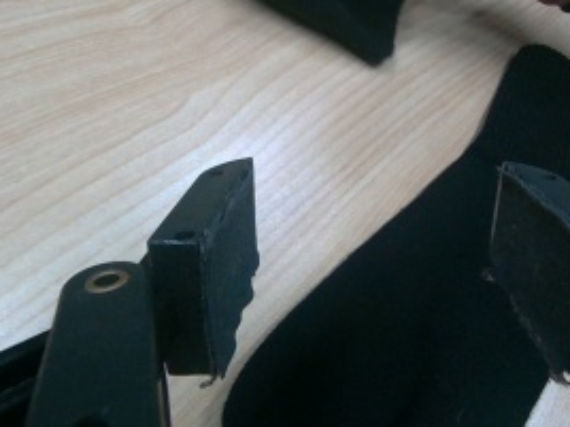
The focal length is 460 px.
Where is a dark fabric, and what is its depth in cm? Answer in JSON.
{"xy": [398, 355], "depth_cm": 14.8}
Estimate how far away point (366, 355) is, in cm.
14.6
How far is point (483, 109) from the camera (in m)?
0.240
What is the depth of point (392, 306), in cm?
15.8
